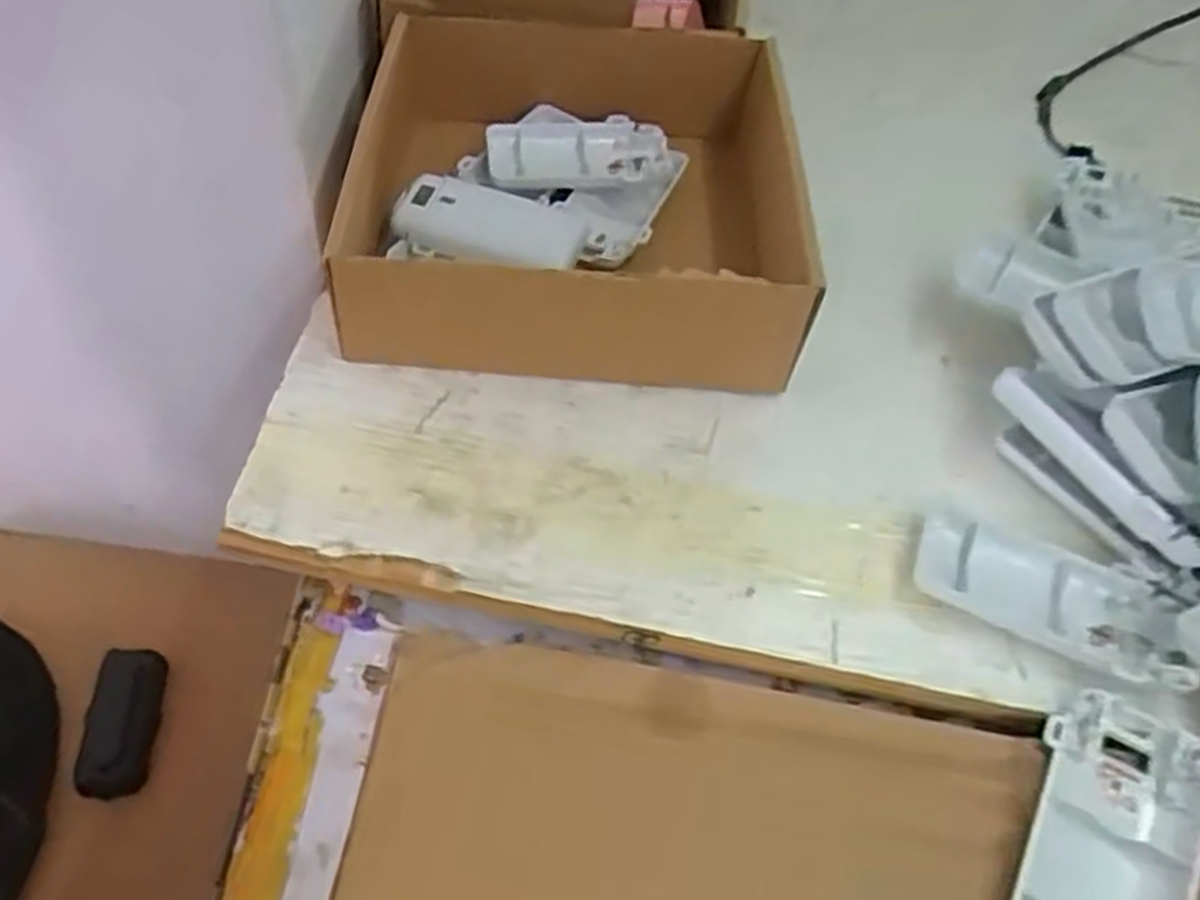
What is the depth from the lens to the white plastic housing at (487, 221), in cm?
49.1
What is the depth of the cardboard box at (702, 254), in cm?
49.1
